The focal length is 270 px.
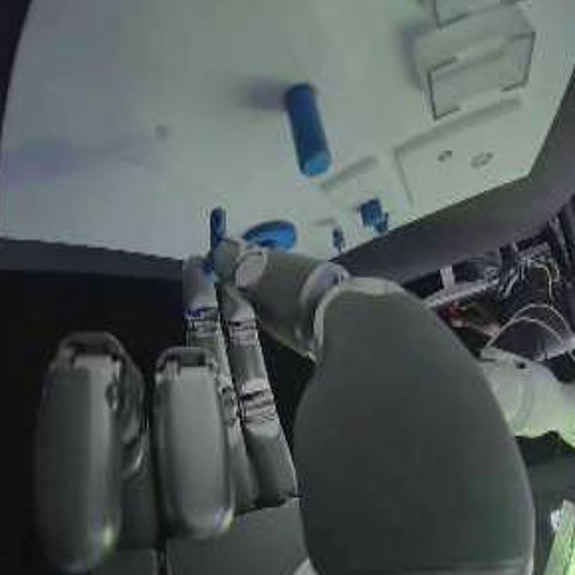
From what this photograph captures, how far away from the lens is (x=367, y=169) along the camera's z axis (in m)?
0.227

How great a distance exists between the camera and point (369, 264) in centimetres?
50.1

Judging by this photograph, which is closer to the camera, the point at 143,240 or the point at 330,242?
the point at 143,240

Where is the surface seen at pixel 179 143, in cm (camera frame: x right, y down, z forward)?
(-6.8, -7.5, 15.7)

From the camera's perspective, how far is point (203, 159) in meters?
0.176

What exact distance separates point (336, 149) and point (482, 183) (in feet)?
0.701

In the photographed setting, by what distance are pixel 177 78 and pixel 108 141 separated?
5.3 centimetres

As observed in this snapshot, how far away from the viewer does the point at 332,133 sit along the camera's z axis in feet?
0.604

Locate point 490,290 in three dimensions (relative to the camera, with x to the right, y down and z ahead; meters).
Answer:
(1.232, -0.033, 1.355)

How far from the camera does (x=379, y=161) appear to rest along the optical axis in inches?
8.62

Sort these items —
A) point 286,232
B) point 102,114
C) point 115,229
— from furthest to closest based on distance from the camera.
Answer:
point 286,232, point 115,229, point 102,114

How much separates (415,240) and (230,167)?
0.358 m

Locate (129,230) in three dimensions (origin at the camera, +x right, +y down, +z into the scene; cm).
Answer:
(-13.8, -4.4, 21.5)

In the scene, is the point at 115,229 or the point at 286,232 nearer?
the point at 115,229

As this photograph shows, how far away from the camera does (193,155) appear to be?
0.558ft

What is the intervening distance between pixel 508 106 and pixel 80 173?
1.025 ft

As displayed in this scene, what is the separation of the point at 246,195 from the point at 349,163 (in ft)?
0.290

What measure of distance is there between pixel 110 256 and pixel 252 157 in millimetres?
173

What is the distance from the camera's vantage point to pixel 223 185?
8.13 inches

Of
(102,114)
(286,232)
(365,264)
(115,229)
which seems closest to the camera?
(102,114)

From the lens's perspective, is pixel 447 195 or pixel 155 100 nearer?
pixel 155 100

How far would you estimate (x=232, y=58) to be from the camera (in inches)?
4.71

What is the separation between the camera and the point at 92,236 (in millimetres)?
201
